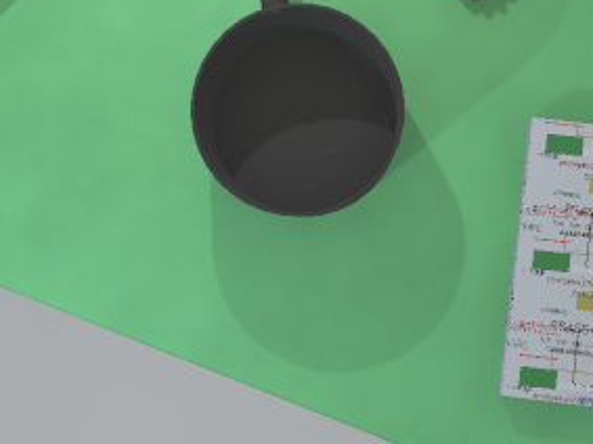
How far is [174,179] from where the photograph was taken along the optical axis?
1.169 meters

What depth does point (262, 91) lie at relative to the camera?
3.811 feet

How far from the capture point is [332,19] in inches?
43.30

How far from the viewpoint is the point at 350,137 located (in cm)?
115.5

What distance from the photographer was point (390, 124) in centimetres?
115.3

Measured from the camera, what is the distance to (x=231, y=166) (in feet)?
3.811
